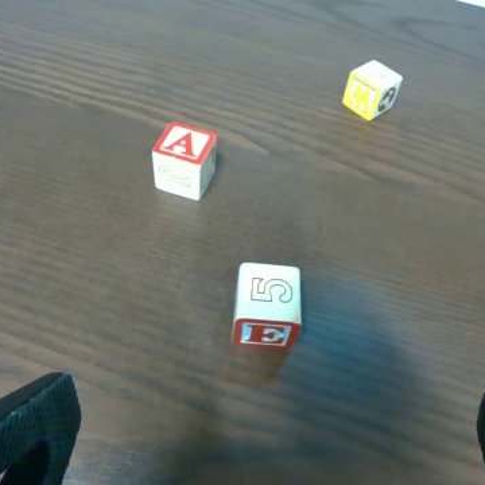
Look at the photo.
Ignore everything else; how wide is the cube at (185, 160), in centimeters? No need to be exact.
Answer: 4
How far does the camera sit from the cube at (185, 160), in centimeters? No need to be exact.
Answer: 25
